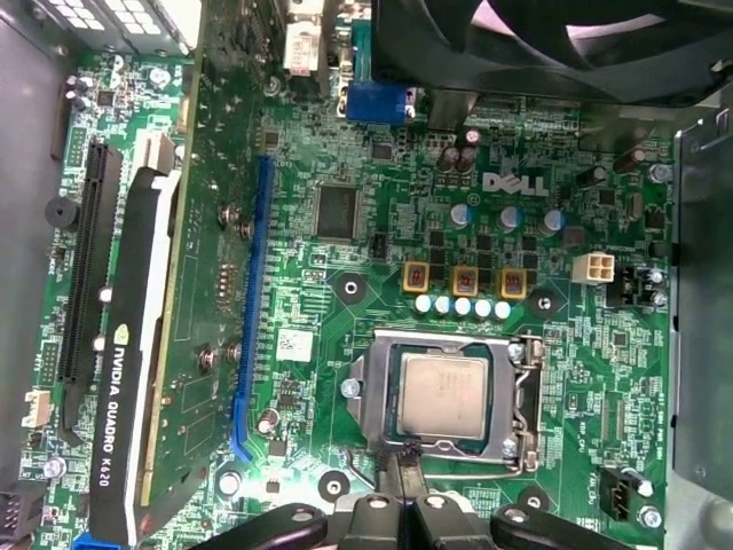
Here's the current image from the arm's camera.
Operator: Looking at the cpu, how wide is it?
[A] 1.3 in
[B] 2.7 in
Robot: [A] 1.3 in
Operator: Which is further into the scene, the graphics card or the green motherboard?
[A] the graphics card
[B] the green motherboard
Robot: [B] the green motherboard
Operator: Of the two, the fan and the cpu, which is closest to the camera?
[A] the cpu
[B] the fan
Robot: [B] the fan
